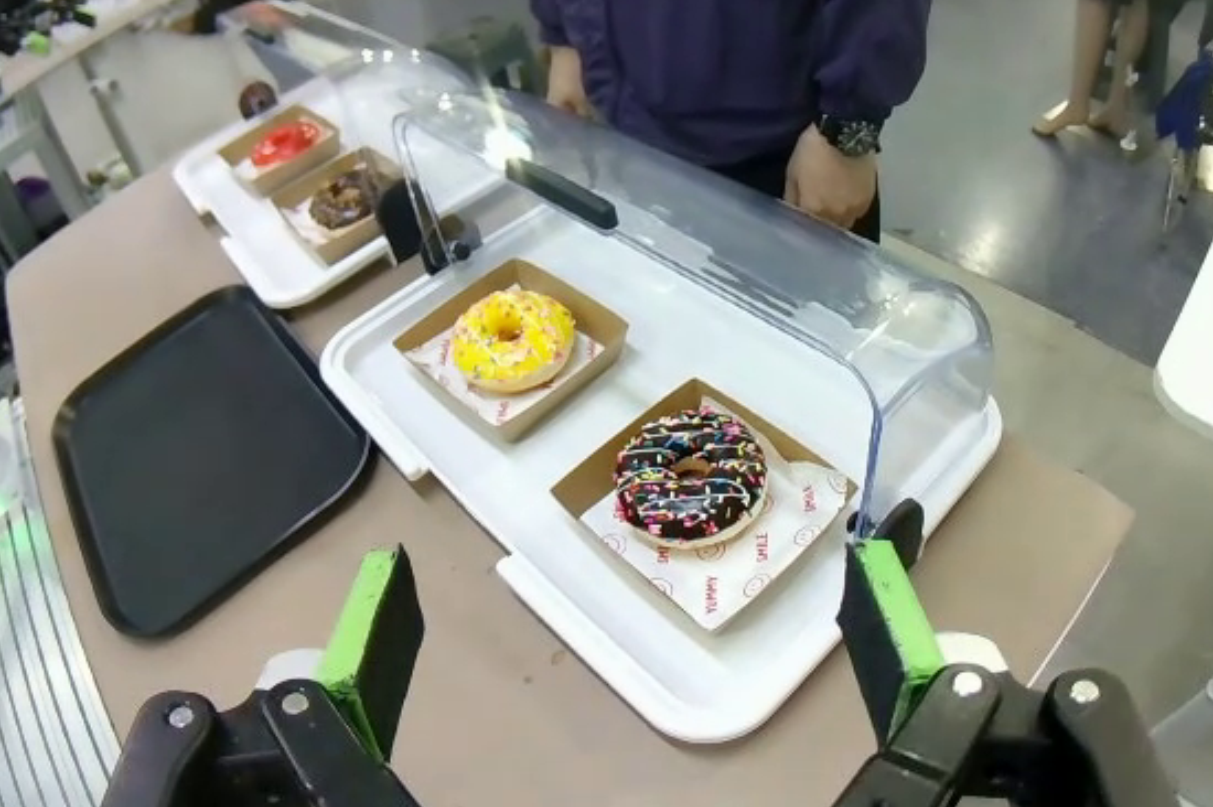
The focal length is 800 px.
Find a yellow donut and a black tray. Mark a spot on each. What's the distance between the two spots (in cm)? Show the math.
Yellow donut: at (514, 338), depth: about 60.3 cm
Black tray: at (206, 448), depth: about 57.5 cm
Difference across the image: about 28.3 cm
Depth difference = 60.3 - 57.5 = 2.8 cm
Straight-line distance = sqrt(difference across the image^2 + depth difference^2) = sqrt(28.3^2 + 2.8^2) = 28.4 cm
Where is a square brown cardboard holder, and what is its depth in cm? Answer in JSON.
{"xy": [598, 323], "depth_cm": 60.4}
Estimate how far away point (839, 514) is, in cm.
46.5
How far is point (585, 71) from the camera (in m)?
0.850
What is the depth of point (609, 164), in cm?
50.8
